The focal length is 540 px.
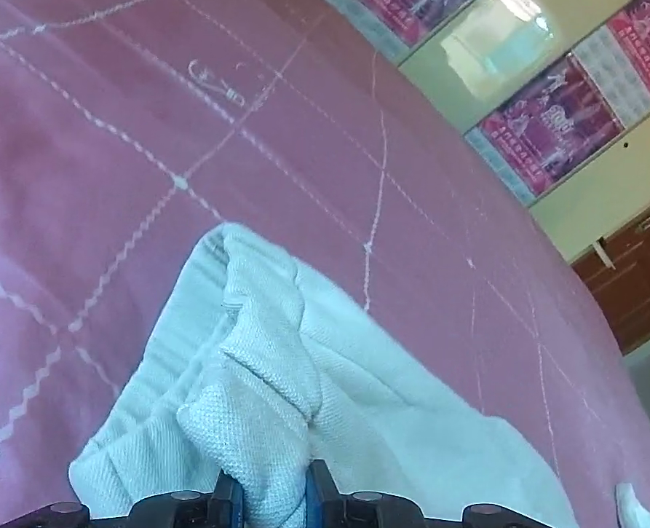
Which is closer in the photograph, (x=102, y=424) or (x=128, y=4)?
(x=102, y=424)

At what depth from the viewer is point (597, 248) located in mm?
2491

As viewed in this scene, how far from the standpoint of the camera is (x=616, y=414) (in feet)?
2.928

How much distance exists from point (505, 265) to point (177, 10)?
57.3cm

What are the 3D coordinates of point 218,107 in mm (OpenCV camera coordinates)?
(-84, -129, 428)

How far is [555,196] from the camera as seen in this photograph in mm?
2098

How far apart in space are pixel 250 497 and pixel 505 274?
0.686 m

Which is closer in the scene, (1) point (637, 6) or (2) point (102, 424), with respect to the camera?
(2) point (102, 424)

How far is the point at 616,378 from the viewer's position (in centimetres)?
110.1

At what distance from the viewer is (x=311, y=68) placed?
0.672 meters

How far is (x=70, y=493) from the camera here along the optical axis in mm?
151

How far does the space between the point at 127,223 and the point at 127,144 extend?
0.229 feet

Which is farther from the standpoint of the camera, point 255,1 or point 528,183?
point 528,183

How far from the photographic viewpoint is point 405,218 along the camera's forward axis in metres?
0.576

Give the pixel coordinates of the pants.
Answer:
(266, 419)

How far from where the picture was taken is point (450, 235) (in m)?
0.651

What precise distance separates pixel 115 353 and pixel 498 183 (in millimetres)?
1283

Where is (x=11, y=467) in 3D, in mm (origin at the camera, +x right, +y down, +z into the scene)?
(-97, 61, 141)
